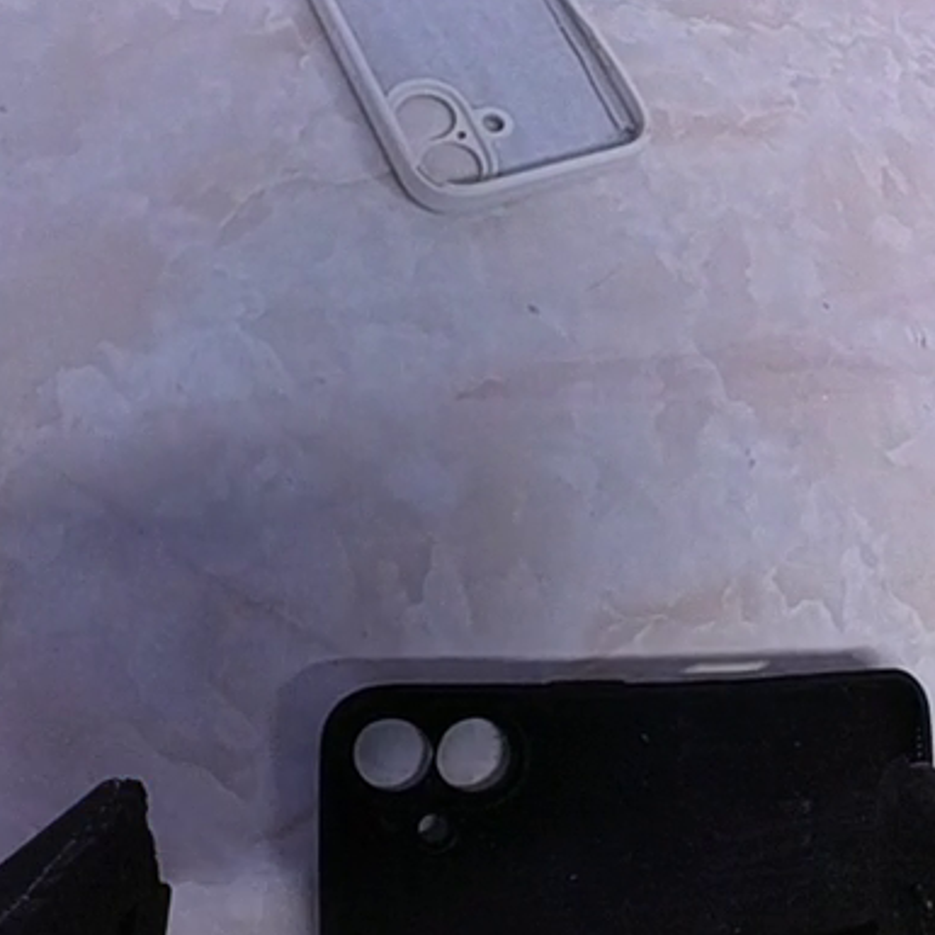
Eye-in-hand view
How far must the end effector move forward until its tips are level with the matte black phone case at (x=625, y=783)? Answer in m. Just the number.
0.063
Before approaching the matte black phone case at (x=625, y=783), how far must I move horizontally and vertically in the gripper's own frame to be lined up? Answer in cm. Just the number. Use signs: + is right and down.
[2.6, 6.9]
